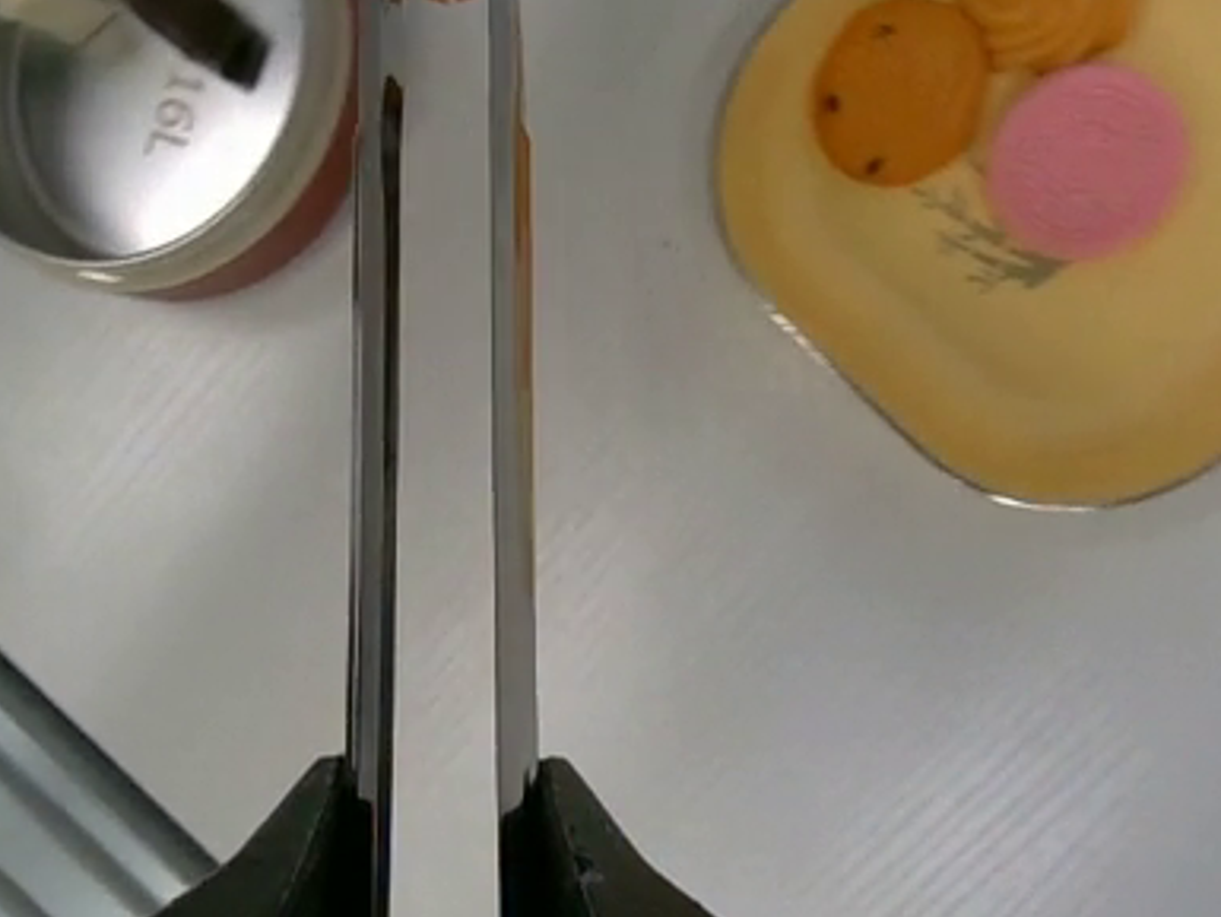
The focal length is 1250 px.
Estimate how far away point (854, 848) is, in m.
0.332
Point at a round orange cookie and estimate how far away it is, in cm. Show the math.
Location: (899, 93)
Edges: (818, 73), (982, 110)
Span in pixels = √((982 - 818)² + (110 - 73)²) = 168 px
True span ≈ 4.0 cm
Distance = focal length · true span / span in pixels = 1250 · 4.0 / 168 = 29.8 cm
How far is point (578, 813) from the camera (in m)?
0.119
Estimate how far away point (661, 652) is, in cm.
33.7
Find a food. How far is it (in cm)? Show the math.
Location: (1089, 163)
Edges: (1023, 99), (1153, 229)
Span in pixels = √((1153 - 1023)² + (229 - 99)²) = 184 px
True span ≈ 4.4 cm
Distance = focal length · true span / span in pixels = 1250 · 4.4 / 184 = 29.9 cm
